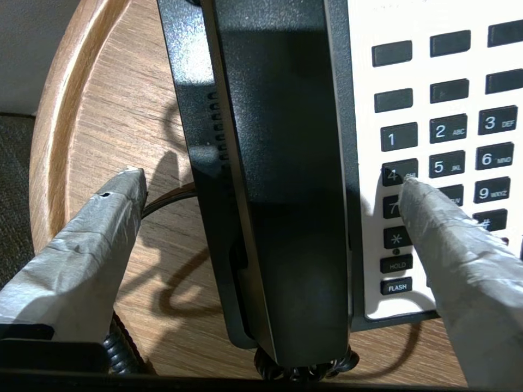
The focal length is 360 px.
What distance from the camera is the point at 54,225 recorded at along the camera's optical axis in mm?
191

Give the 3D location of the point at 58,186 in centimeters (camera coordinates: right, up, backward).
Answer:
(-11.2, 0.5, -19.1)

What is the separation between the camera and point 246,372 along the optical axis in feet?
0.718

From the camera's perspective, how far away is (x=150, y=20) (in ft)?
0.589

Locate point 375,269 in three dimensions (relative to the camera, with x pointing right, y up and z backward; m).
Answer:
(0.051, -0.033, -0.163)

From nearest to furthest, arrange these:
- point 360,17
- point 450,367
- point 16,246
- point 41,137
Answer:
1. point 360,17
2. point 41,137
3. point 450,367
4. point 16,246

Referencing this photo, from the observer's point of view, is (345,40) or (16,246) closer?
(345,40)

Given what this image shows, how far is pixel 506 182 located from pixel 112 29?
7.69 inches

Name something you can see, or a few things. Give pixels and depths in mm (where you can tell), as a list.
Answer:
- phone handset (288, 189)
- keys (447, 164): 147 mm

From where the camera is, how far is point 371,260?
0.160 m

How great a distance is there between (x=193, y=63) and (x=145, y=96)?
6.5 cm

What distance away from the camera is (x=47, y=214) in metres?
0.189

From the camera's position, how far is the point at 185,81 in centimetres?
13.5

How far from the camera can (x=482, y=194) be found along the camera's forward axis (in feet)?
0.498

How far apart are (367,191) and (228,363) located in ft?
0.473

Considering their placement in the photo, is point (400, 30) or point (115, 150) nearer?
point (400, 30)

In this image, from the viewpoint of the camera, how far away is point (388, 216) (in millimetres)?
153
